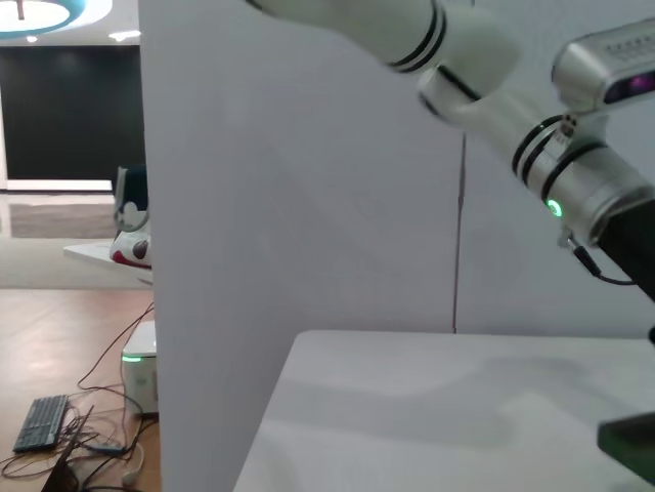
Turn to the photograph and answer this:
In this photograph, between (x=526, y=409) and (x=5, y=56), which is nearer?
(x=526, y=409)

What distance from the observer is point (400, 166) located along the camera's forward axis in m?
0.750

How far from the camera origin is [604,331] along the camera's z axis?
77.6cm

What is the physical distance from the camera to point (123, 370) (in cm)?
263.9

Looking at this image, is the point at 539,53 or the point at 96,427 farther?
the point at 96,427

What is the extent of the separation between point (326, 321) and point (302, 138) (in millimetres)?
230

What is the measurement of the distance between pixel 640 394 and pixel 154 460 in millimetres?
1898

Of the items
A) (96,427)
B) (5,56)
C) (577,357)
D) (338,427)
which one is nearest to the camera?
(338,427)

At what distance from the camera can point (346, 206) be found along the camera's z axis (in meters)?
0.761

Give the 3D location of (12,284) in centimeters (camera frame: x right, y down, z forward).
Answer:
(-203.2, 23.1, 395.4)

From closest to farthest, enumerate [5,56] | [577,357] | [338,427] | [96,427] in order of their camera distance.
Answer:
1. [338,427]
2. [577,357]
3. [96,427]
4. [5,56]

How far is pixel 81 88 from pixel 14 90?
0.469 m

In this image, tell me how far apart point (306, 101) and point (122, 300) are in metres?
3.386

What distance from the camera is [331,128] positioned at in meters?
0.746

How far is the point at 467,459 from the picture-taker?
475 mm

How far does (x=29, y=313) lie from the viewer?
11.683 ft

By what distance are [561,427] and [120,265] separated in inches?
44.03

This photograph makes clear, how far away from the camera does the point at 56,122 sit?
169.89 inches

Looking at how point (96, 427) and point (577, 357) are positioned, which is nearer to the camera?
point (577, 357)

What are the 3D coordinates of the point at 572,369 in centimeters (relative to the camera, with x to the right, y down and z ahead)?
(25.3, 12.9, 66.4)

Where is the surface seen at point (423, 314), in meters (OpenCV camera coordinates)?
(0.112, 0.084, 0.780)

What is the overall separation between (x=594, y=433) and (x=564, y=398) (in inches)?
2.64

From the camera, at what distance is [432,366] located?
0.656 metres
